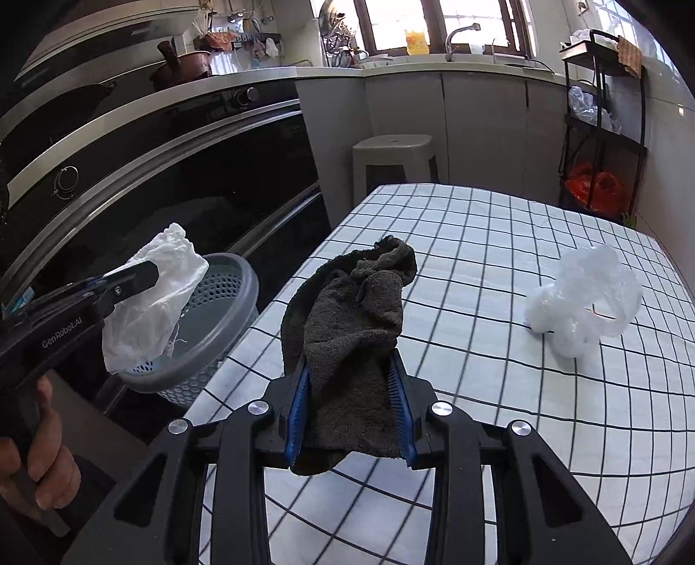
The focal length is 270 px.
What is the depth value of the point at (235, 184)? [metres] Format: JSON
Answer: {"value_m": 0.553}
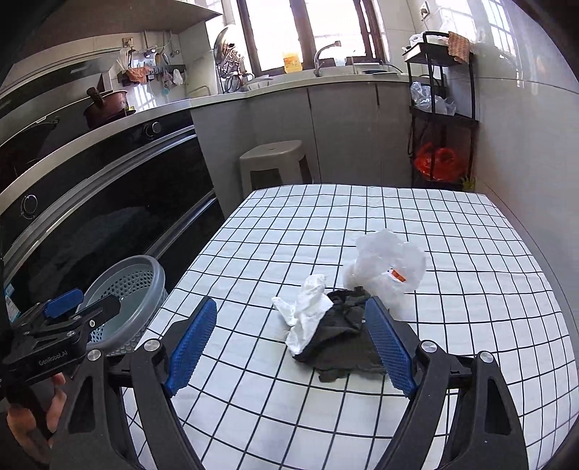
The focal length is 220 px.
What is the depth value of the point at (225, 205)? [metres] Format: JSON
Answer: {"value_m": 0.989}
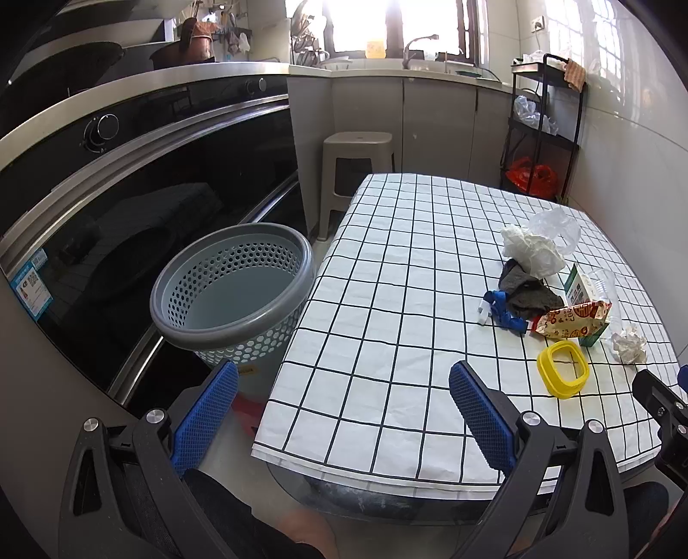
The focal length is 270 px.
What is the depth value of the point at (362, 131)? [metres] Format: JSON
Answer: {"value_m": 1.164}
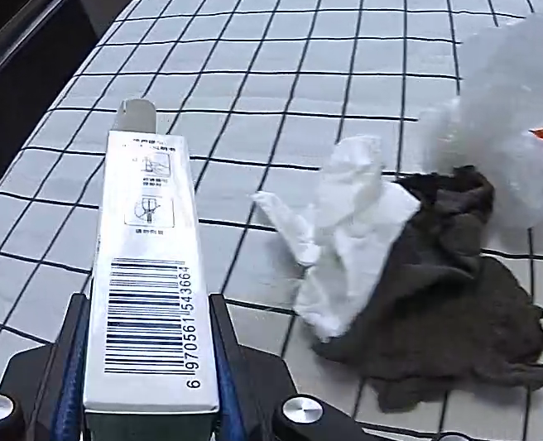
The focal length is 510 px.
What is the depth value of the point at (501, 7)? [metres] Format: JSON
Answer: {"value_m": 0.380}
